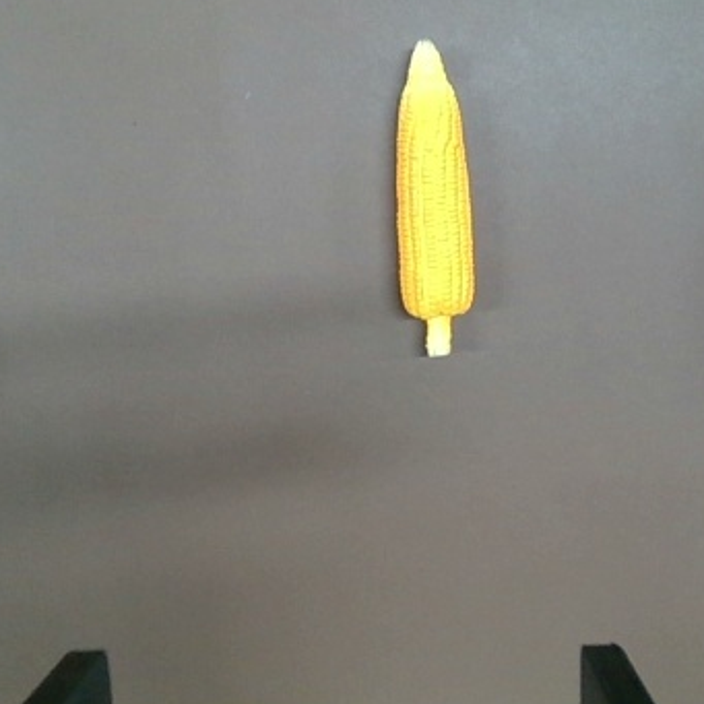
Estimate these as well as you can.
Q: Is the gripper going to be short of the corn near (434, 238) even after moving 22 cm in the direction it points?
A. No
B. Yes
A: B.
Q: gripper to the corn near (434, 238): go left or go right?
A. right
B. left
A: A.
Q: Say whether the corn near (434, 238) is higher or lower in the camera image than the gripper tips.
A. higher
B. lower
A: A.
